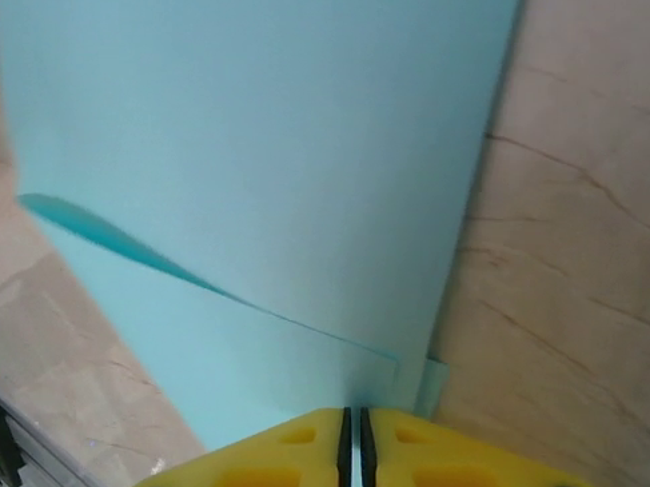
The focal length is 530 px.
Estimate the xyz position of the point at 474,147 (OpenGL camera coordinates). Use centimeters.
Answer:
(1.9, 1.2, -6.7)

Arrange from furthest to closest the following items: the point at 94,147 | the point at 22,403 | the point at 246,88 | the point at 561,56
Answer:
the point at 22,403, the point at 94,147, the point at 246,88, the point at 561,56

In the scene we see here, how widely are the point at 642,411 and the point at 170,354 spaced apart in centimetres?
11.6

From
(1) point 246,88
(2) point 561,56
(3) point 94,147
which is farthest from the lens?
(3) point 94,147

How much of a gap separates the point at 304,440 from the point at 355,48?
5.7 centimetres

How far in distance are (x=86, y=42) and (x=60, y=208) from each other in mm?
57

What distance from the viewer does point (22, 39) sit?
12.7cm

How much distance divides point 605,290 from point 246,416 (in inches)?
3.80

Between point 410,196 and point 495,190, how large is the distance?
1.3 cm

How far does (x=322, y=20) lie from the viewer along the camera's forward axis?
73mm

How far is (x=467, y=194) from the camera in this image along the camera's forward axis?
7.0 centimetres

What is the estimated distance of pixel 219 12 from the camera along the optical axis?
8.5cm

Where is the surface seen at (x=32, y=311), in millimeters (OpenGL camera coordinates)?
(-112, -26, -204)

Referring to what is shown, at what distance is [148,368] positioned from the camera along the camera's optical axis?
15.8 centimetres

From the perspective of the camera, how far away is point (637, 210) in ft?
0.190

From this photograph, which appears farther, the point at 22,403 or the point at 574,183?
the point at 22,403

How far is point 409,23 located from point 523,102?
18 mm

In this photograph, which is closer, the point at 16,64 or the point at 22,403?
the point at 16,64

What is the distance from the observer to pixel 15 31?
0.127m

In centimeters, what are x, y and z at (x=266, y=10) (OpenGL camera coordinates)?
(-0.9, 3.5, -7.9)

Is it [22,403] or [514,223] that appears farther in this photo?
[22,403]

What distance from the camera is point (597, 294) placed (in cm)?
6.5

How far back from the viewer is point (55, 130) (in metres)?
0.136
